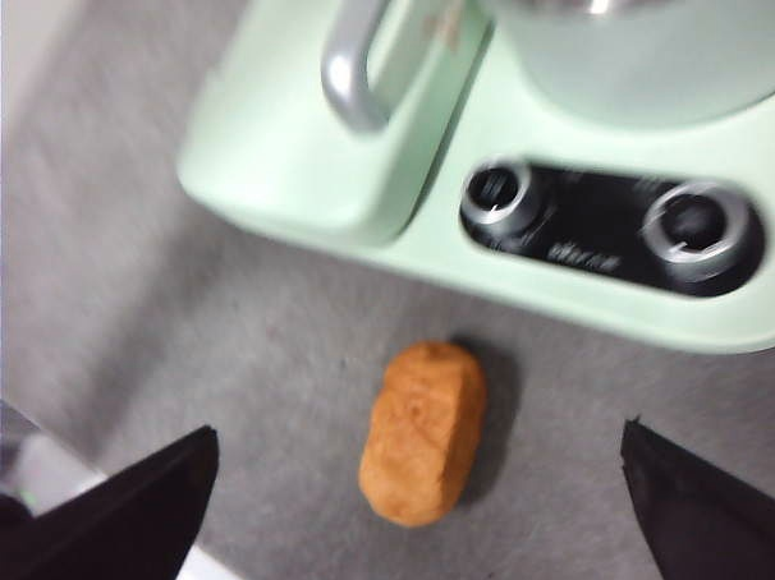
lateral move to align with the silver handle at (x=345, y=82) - left 1.4 inches
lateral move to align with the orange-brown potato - right 0.2 inches
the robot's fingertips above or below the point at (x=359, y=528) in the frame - above
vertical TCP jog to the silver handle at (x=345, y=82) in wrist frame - up 2.8 inches
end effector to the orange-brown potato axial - 5.5 inches
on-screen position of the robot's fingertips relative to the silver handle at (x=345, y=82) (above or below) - below
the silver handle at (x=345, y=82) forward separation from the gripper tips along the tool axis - 7.3 inches
